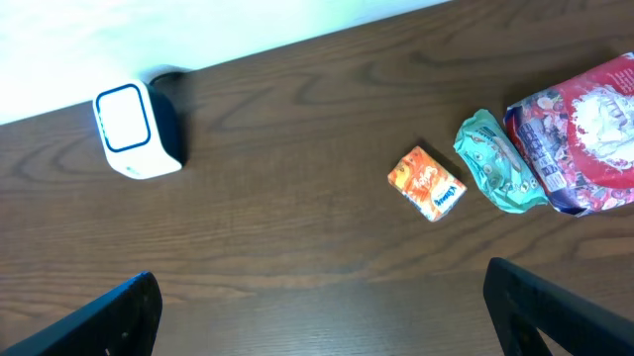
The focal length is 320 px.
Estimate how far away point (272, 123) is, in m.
0.46
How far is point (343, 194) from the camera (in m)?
0.41
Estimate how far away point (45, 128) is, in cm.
57.8
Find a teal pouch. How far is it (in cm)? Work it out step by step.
Pixel: (509, 186)
Edges: (465, 121), (526, 210)
Apparent size = √((526 − 465)² + (210 − 121)²) = 108 px
True size ≈ 11.3 cm
Depth = focal length × true size / apparent size = 320 × 11.3 / 108 = 33.5 cm
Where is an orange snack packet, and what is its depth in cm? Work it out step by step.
Pixel: (419, 177)
Edges: (401, 160), (451, 207)
Apparent size = √((451 − 401)² + (207 − 160)²) = 69 px
True size ≈ 7.5 cm
Depth = focal length × true size / apparent size = 320 × 7.5 / 69 = 34.8 cm
